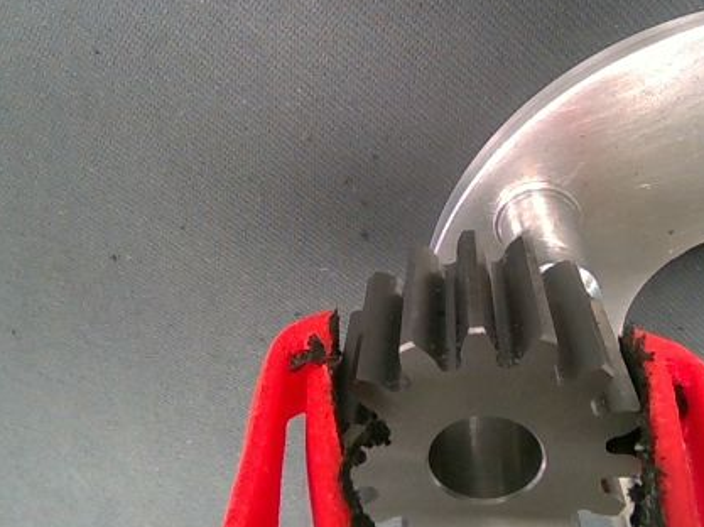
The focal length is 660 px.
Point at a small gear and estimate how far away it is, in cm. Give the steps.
Pixel: (490, 369)
Edge pixels: (341, 396), (635, 396)
Span in the image = 635 - 341 = 294 px
Real span ≈ 3.6 cm
Distance from the camera = focal length * real span / span in the image = 660 * 3.6 / 294 = 8.1 cm
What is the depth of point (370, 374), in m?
0.080
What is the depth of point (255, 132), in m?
0.133
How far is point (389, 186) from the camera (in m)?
0.138
